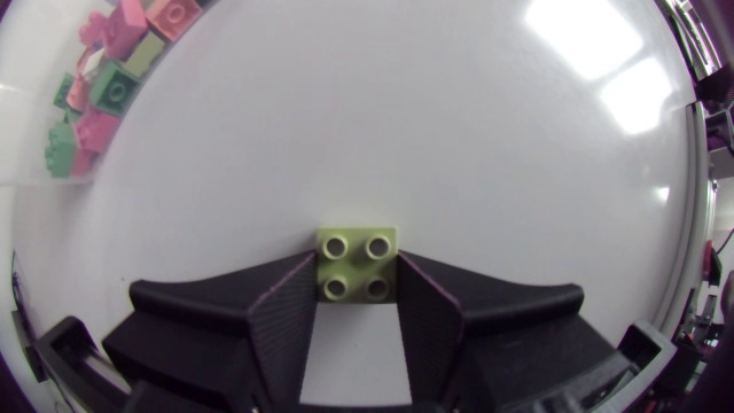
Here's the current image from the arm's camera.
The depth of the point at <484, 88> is 121 mm.
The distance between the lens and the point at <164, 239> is 121 mm.
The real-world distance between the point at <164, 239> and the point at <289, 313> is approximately 108 mm.
